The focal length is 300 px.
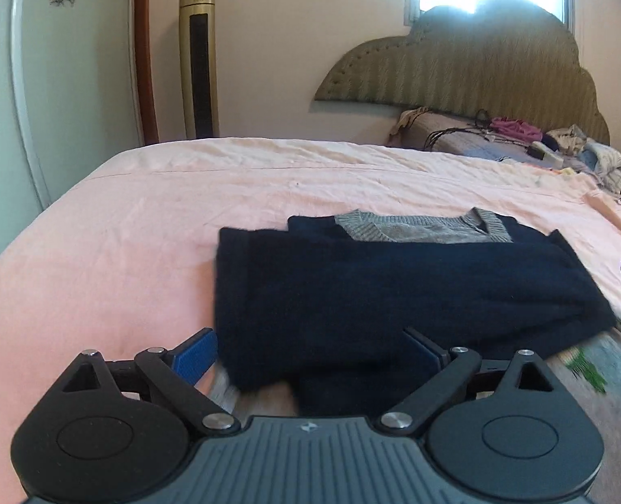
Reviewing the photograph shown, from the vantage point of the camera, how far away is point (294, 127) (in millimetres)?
1255

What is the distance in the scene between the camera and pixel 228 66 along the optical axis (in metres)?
1.065

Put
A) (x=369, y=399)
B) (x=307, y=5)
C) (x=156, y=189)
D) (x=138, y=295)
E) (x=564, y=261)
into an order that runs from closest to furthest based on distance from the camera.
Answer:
(x=369, y=399)
(x=138, y=295)
(x=564, y=261)
(x=156, y=189)
(x=307, y=5)

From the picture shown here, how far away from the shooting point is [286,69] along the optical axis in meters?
1.102

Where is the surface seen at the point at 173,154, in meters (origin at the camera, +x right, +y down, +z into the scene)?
(-0.246, -0.178, 0.487)

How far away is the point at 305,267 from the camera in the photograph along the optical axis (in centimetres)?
22.9

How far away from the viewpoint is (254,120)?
4.003 feet

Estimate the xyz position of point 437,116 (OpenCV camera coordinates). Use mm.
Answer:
(503, -537, 1041)

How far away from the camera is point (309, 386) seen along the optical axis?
0.494ft

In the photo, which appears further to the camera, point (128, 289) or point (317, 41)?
point (317, 41)

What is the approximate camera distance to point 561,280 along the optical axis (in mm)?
226

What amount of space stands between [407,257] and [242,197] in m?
0.203

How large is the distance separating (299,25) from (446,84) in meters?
0.689

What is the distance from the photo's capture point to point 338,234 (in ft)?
0.924

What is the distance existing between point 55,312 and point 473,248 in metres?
0.392

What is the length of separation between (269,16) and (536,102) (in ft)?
4.520

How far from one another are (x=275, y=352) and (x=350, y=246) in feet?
0.415

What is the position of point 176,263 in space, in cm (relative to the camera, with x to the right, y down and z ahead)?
(-11.8, 1.0, 24.9)

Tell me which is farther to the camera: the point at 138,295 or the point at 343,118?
the point at 343,118

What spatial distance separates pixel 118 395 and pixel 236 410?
0.329 ft

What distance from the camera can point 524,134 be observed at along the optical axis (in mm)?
1022

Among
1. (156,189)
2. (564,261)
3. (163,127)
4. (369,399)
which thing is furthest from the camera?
(163,127)
